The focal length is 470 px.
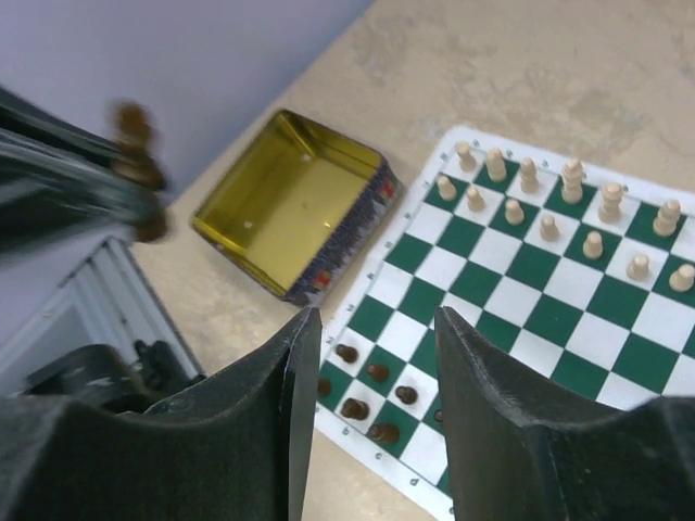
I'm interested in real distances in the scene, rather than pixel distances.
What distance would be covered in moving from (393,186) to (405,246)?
0.06 meters

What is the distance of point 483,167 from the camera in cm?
46.6

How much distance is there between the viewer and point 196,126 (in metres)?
0.63

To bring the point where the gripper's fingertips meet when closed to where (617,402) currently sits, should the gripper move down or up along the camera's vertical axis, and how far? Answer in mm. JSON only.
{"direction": "down", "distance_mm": 90}

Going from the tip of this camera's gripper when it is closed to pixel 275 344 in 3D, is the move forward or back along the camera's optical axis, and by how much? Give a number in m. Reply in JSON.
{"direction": "back", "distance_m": 0.038}

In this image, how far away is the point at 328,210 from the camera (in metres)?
0.52

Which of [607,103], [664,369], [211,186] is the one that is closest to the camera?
[664,369]

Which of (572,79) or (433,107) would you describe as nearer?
(572,79)

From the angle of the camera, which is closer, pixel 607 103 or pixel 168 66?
pixel 607 103

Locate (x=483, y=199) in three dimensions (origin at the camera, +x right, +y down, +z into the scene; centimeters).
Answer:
(13.1, -5.9, 44.6)

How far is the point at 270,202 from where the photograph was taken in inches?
22.08

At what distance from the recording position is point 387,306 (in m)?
0.45

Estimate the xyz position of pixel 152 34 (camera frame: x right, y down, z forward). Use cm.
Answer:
(-21.5, -25.0, 53.8)

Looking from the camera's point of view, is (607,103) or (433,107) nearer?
(607,103)

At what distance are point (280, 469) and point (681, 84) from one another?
0.51 metres

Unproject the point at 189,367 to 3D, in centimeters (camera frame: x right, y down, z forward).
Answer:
(-16.9, 11.5, 51.9)

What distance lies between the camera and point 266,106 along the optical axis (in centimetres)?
67.7

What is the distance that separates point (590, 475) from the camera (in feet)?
0.14

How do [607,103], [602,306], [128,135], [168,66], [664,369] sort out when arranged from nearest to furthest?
[128,135], [664,369], [602,306], [607,103], [168,66]

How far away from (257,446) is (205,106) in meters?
0.62

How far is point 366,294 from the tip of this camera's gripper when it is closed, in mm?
317

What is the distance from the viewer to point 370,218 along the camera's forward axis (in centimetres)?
47.4

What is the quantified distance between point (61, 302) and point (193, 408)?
0.68 m

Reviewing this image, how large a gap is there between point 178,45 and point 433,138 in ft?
1.03

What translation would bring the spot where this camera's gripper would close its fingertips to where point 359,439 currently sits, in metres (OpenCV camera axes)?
(0.002, 0.140, 0.265)

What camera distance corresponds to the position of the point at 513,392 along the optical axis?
0.08 m
